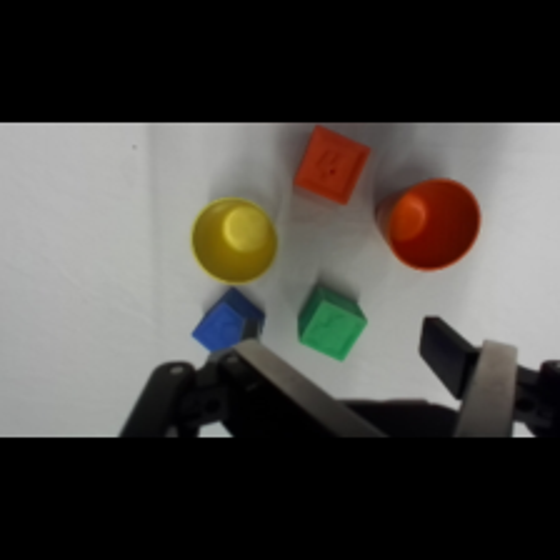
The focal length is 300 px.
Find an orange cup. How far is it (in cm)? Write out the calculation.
Pixel: (433, 223)
Edge pixels: (389, 243), (478, 205)
Size in pixels = sqrt((478 - 389)**2 + (243 - 205)**2) = 97 px
Actual size ~ 9.9 cm
Distance = focal length * actual size / size in pixels = 300 * 9.9 / 97 = 30.6 cm
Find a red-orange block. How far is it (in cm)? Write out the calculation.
Pixel: (331, 166)
Edge pixels: (305, 155), (359, 176)
Size in pixels = sqrt((359 - 305)**2 + (176 - 155)**2) = 58 px
Actual size ~ 5.3 cm
Distance = focal length * actual size / size in pixels = 300 * 5.3 / 58 = 27.4 cm
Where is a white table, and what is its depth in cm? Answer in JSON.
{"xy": [88, 226], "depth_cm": 34.9}
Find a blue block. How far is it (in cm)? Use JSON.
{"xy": [226, 323], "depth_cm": 32.7}
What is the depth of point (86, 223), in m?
0.348
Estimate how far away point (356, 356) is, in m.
0.388
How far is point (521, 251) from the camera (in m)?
0.343
